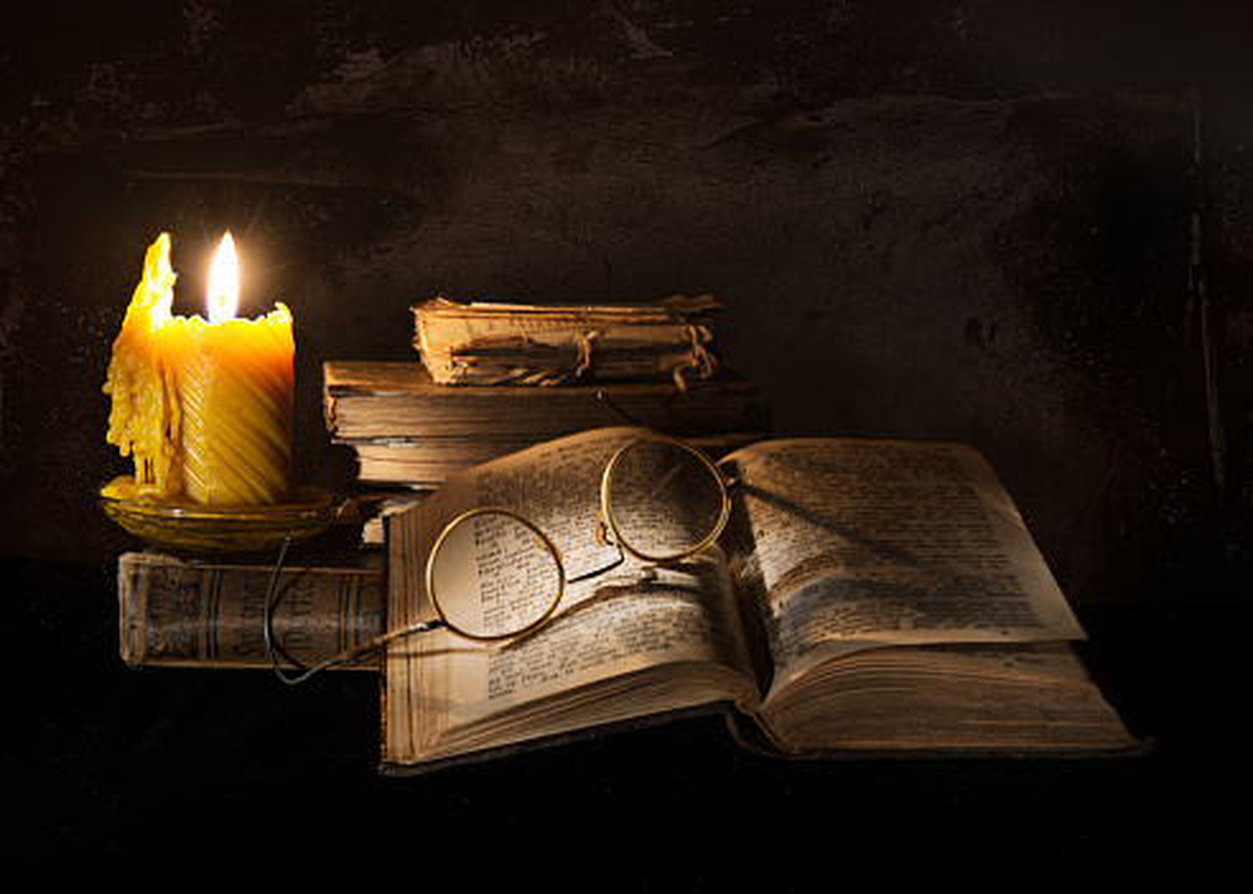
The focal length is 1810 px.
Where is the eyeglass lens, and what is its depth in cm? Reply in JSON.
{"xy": [495, 576], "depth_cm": 57.6}
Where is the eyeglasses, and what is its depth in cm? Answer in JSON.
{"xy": [530, 569], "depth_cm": 57.6}
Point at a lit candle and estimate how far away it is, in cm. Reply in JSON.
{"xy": [202, 393], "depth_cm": 59.2}
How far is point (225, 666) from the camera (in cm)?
58.6
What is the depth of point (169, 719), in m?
0.55
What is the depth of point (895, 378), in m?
0.81
